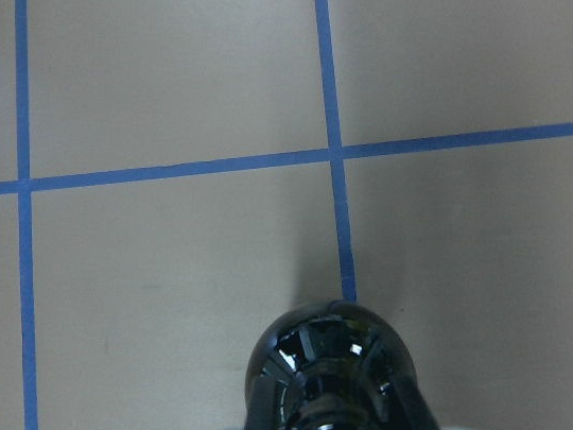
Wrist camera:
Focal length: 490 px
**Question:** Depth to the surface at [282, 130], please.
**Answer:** 0.374 m.

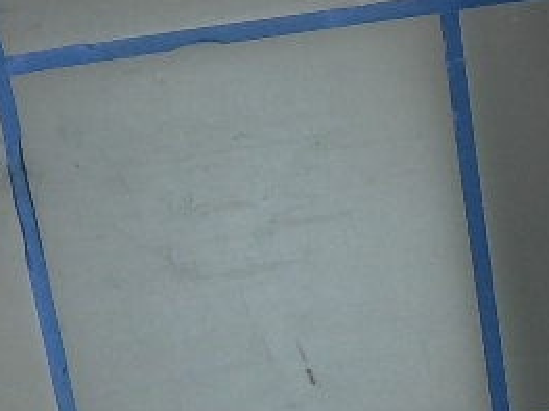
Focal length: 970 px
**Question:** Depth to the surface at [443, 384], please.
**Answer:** 0.539 m.

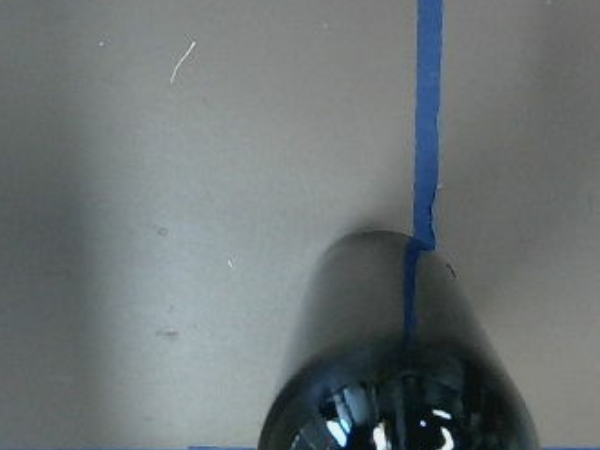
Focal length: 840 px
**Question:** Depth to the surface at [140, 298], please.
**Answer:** 0.362 m.

